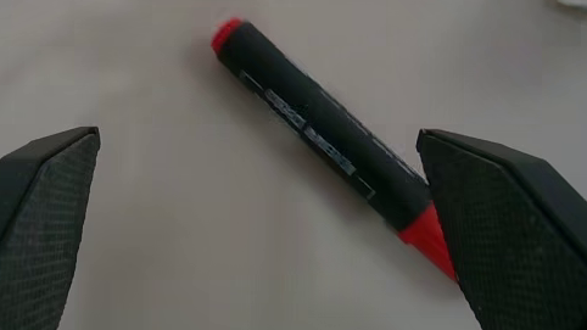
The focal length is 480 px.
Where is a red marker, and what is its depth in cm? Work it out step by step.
Location: (378, 174)
Edge pixels: (328, 162), (363, 126)
Apparent size = sqrt((363 - 328)**2 + (162 - 126)**2) = 50 px
True size ~ 1.6 cm
Depth = focal length * true size / apparent size = 480 * 1.6 / 50 = 15.4 cm
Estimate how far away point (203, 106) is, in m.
0.170
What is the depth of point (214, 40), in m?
0.172
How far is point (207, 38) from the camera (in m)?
0.178
